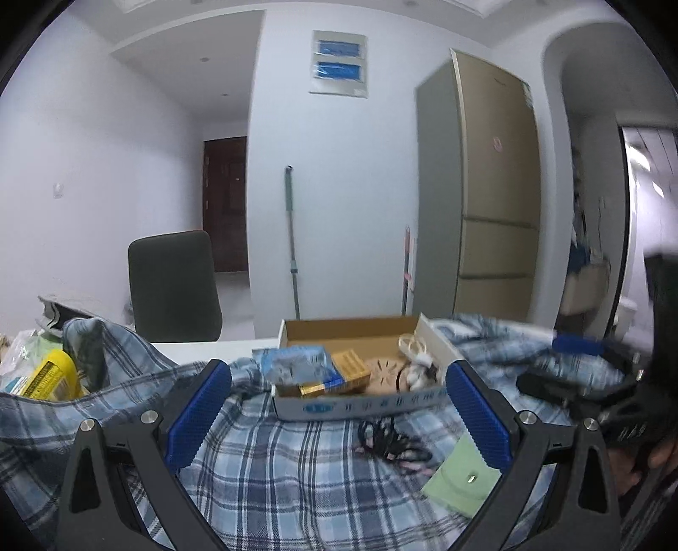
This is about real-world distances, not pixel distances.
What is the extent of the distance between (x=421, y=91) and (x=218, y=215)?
3.41 meters

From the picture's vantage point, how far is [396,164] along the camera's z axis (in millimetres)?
1323

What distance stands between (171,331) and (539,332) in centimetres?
123.6

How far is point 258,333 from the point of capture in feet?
4.83

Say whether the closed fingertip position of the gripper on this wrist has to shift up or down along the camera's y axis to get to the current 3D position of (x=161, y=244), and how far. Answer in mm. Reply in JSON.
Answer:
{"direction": "up", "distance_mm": 185}

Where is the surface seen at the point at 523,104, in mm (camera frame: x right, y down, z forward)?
(924, -907, 808)

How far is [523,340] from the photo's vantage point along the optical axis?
0.35 m

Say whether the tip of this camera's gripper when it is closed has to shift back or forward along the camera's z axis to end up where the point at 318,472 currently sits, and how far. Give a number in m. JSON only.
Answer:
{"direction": "forward", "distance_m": 0.066}

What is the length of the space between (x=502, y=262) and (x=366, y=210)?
75.7 centimetres

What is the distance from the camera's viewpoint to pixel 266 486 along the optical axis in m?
0.17

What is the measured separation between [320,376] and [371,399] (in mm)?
61

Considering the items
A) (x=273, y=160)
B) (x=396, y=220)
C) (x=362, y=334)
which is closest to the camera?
(x=362, y=334)

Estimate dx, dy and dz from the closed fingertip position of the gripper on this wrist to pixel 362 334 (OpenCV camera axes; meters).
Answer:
(0.040, 0.047, 0.309)

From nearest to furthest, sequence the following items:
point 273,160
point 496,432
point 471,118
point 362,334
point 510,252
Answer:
1. point 496,432
2. point 362,334
3. point 471,118
4. point 510,252
5. point 273,160

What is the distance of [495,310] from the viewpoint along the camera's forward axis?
3.579ft

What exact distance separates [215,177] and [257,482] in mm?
4176

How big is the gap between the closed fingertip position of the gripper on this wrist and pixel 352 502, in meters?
0.15

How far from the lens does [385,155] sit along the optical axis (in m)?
1.30

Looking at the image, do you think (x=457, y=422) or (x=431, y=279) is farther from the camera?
(x=431, y=279)

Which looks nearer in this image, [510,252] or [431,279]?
[510,252]

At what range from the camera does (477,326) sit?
48.9 centimetres

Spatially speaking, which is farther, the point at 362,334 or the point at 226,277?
the point at 226,277

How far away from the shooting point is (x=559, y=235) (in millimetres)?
1134

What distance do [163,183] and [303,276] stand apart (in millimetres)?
2268

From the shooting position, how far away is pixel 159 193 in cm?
223.2

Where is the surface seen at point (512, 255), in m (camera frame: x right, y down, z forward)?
(0.818, -0.143, 1.025)

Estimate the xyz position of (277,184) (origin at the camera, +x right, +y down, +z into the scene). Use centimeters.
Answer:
(-31.9, -53.3, 126.3)
